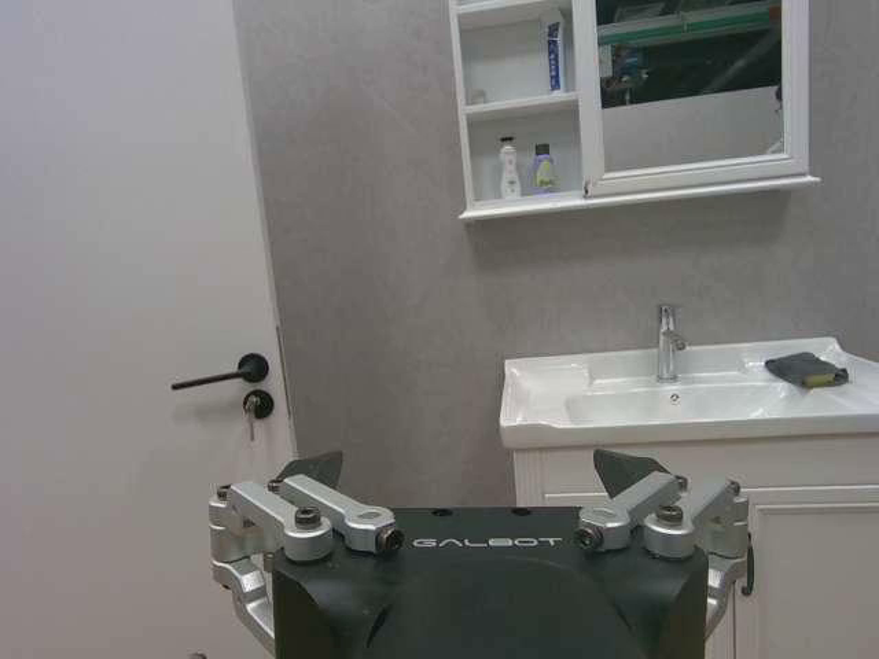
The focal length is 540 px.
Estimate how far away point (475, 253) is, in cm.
138.1
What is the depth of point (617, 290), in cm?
134.6
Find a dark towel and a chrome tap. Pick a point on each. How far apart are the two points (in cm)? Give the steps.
Dark towel: at (806, 371), depth ≈ 117.9 cm
Chrome tap: at (673, 342), depth ≈ 126.6 cm
Offset across the image ≈ 26.7 cm
Depth offset = 126.6 − 117.9 = 8.7 cm
Straight-line distance = √(offset across the image² + depth offset²) = √(26.7² + 8.7²) = 28.1 cm
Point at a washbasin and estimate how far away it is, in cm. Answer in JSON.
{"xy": [596, 398], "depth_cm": 126.2}
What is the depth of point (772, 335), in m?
1.311
